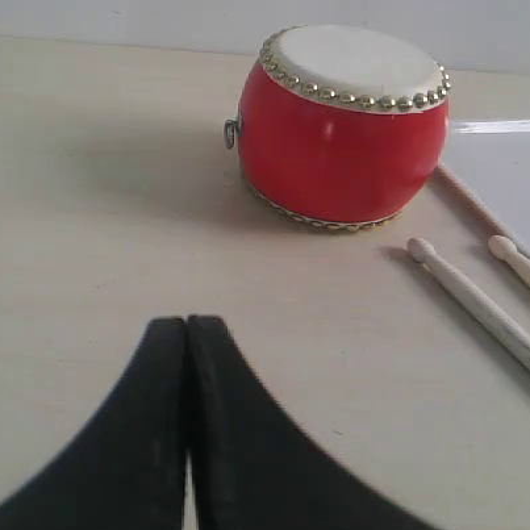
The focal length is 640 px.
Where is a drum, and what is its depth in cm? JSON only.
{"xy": [337, 132], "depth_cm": 38.6}
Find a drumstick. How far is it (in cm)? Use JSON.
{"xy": [504, 329], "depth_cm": 37.3}
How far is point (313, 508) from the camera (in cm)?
6.2
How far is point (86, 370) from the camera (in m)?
0.324
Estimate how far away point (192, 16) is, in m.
0.651
